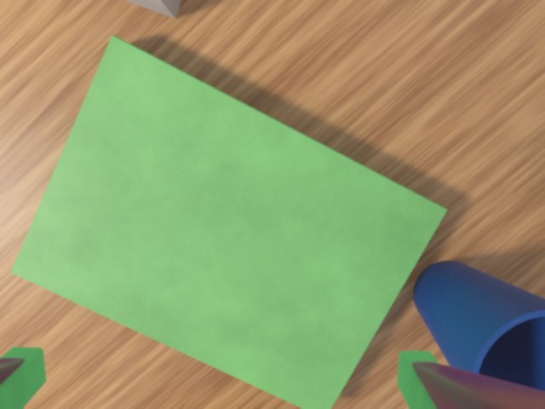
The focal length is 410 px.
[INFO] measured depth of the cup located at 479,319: 0.199 m
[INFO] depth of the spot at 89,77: 0.269 m
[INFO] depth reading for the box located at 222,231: 0.259 m
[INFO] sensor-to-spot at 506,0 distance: 0.262 m
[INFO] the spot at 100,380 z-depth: 0.302 m
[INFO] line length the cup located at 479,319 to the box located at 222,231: 0.149 m
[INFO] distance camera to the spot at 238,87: 0.270 m
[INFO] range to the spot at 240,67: 0.268 m
